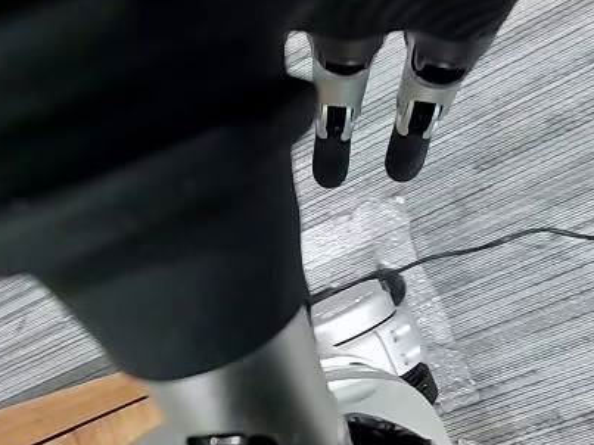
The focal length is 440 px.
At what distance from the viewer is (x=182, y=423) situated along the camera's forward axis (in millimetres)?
66

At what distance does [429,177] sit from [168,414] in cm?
72.0

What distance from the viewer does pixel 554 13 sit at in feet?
2.392

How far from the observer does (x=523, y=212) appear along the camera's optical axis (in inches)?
27.72

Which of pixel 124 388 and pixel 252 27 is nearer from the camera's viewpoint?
pixel 252 27

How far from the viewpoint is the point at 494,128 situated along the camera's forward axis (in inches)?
28.63

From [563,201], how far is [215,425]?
0.762m

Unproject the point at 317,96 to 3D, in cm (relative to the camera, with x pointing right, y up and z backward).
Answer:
(0.3, 1.7, -6.3)

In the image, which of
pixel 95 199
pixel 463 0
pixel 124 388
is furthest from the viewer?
pixel 124 388

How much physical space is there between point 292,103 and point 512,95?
0.772 meters

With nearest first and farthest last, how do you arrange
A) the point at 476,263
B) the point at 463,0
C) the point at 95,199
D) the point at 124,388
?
the point at 95,199, the point at 463,0, the point at 124,388, the point at 476,263

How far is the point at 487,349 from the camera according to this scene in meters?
0.692

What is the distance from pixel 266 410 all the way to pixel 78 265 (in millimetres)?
34

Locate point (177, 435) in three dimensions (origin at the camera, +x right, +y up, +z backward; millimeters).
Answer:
(-19, -34, -67)

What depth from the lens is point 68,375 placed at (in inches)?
33.28

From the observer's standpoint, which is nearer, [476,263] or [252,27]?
[252,27]

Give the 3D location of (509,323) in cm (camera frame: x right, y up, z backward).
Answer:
(33.8, -16.0, -69.0)

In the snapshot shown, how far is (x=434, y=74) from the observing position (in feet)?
0.451

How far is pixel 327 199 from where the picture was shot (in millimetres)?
768

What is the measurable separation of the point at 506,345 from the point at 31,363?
0.887 meters

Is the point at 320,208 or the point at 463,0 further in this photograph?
the point at 320,208

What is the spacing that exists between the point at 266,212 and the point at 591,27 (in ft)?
2.781

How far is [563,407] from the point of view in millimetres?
662
